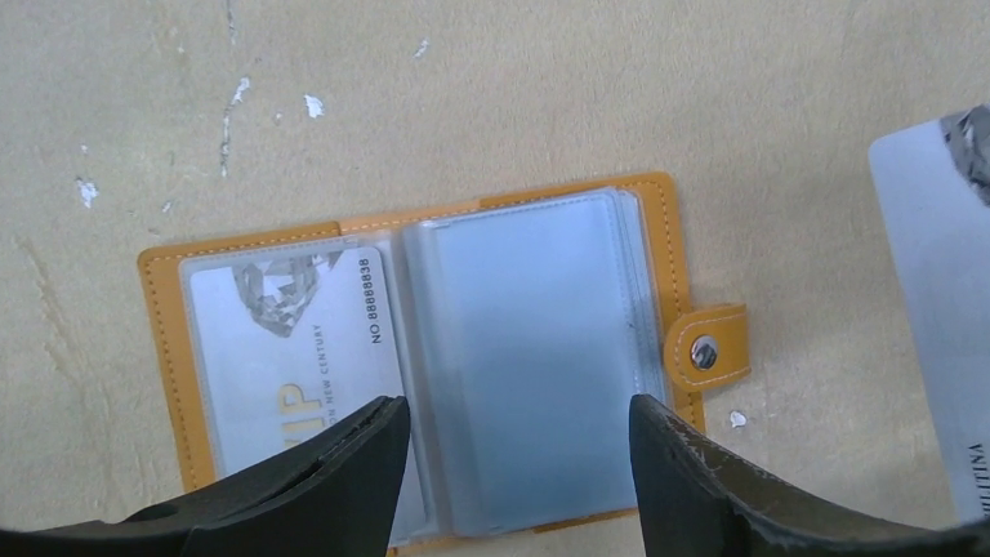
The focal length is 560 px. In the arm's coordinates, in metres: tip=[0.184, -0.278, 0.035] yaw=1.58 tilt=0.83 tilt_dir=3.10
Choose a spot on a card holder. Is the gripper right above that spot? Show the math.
Card holder: pixel (490, 308)
Going straight down, the gripper lands at: (516, 399)
Error right in the image ≈ -0.008 m
Error up in the image ≈ 0.027 m
Image right, in the arm's axes = (cos(yaw), sin(yaw)) = (cos(1.58), sin(1.58)) = (-0.009, 1.000)
Image up, in the arm's axes = (-sin(yaw), cos(yaw)) = (-1.000, -0.009)
Move = error right * image right + error up * image up = -0.008 * (-0.009, 1.000) + 0.027 * (-1.000, -0.009) = (-0.027, -0.008) m
New position = tip + move = (0.184, -0.278) + (-0.027, -0.008) = (0.157, -0.286) m
Distance to move = sqrt((-0.027)^2 + (-0.008)^2) = 0.028 m
Lined up (within 0.02 m)? 0.028 >= 0.02, so no
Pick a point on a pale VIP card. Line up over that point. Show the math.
Pale VIP card: pixel (980, 173)
Going straight down, the gripper lands at: (516, 399)
Error right in the image ≈ 0.079 m
Error up in the image ≈ 0.050 m
Image right, in the arm's axes = (cos(yaw), sin(yaw)) = (cos(1.58), sin(1.58)) = (-0.009, 1.000)
Image up, in the arm's axes = (-sin(yaw), cos(yaw)) = (-1.000, -0.009)
Move = error right * image right + error up * image up = 0.079 * (-0.009, 1.000) + 0.050 * (-1.000, -0.009) = (-0.051, 0.079) m
New position = tip + move = (0.184, -0.278) + (-0.051, 0.079) = (0.133, -0.199) m
Distance to move = sqrt((-0.051)^2 + 0.079^2) = 0.094 m
Lined up before the move (within 0.02 m)? 0.094 >= 0.02, so no
